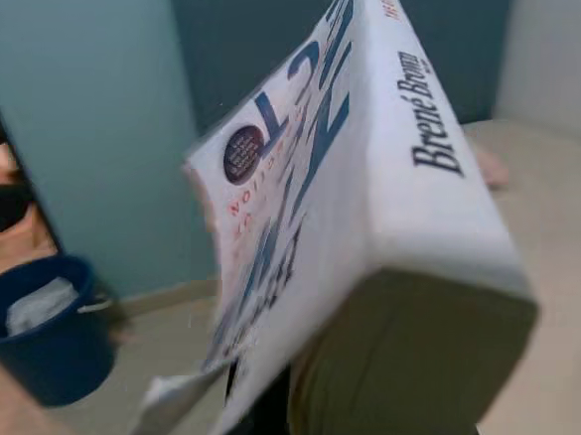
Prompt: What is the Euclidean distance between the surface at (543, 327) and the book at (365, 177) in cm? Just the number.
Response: 59.1

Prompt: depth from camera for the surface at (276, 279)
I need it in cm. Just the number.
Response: 8.3

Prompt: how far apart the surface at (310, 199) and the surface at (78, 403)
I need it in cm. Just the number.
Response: 115.6

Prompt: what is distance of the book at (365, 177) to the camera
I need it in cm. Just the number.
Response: 5.4

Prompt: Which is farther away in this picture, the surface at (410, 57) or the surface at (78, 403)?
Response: surface at (78, 403)

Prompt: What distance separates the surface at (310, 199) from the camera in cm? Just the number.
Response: 8.2

